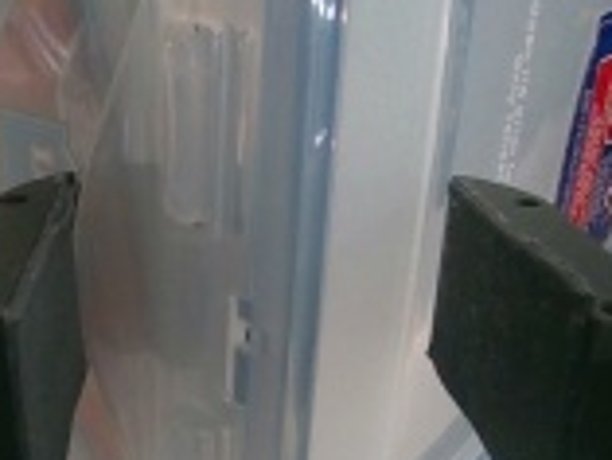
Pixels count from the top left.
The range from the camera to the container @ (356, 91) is 11.1 cm.
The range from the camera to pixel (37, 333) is 8.4 cm.
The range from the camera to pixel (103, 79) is 11.9 cm.
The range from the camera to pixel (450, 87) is 14.7 cm.
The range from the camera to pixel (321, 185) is 10.6 cm.
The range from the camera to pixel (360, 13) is 10.6 cm.
